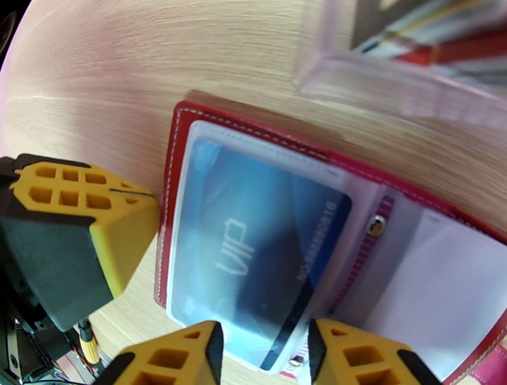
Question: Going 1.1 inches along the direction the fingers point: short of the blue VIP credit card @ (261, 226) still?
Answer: No

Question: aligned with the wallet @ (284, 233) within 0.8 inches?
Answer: No

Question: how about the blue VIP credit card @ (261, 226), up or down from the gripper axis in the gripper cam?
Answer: Up

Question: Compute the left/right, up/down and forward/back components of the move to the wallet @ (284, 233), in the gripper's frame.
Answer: Right by 0.2 inches, then up by 1.5 inches, then forward by 0.3 inches

